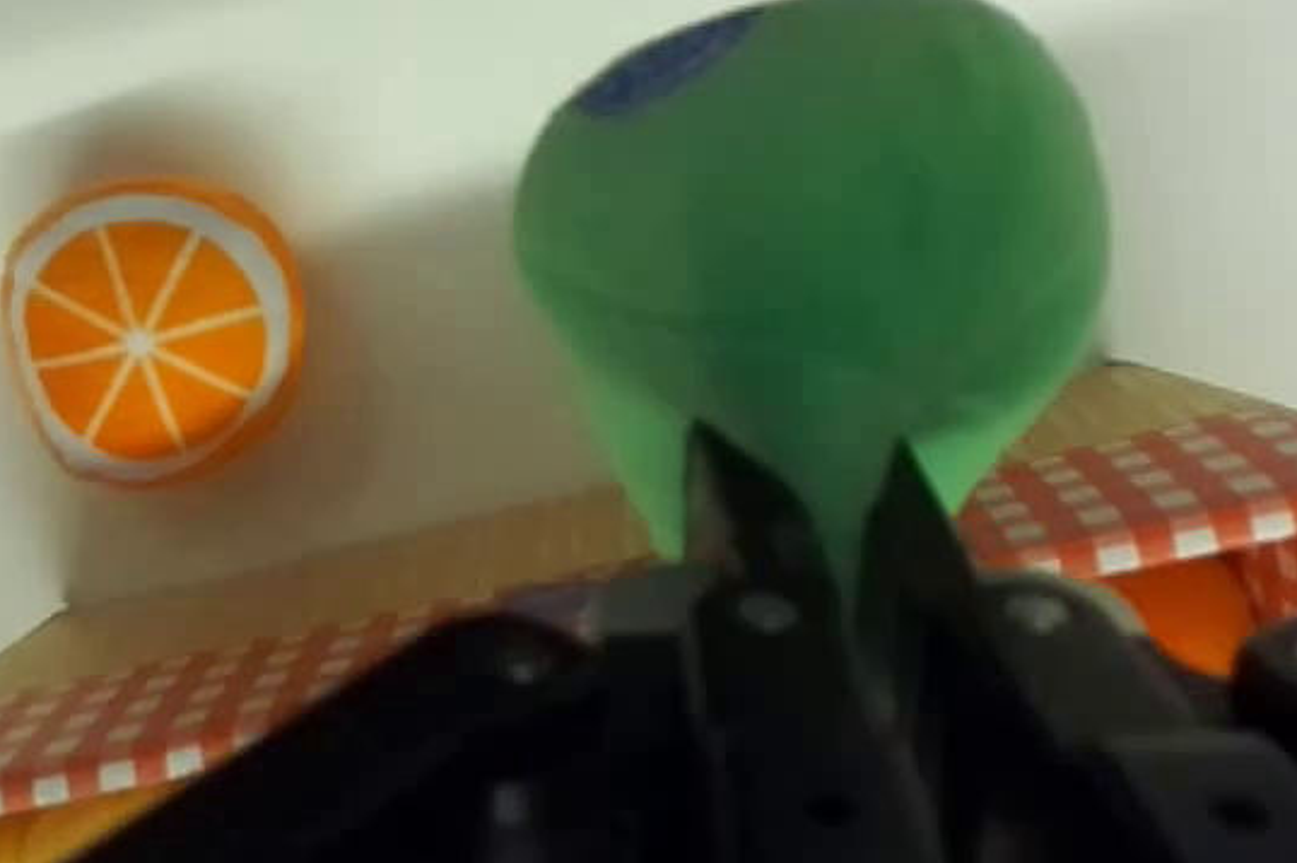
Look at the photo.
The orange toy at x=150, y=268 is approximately 5.2 centimeters in width.
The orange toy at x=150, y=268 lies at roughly 30.2 centimeters from the camera.
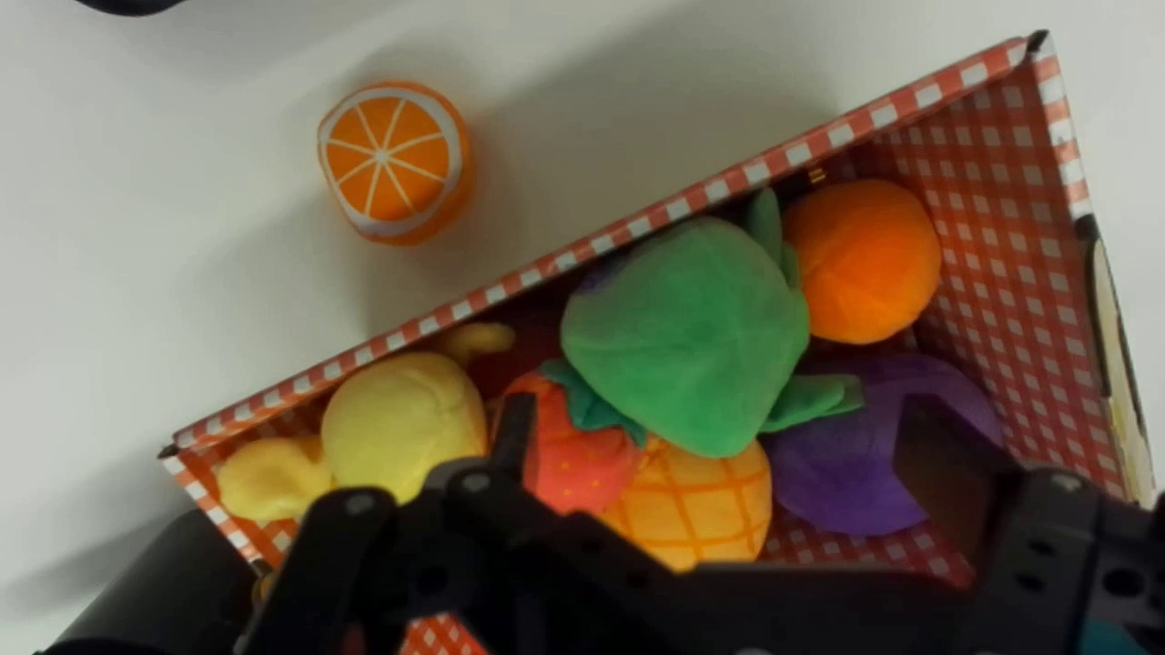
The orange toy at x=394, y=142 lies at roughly 21.9 centimeters from the camera.
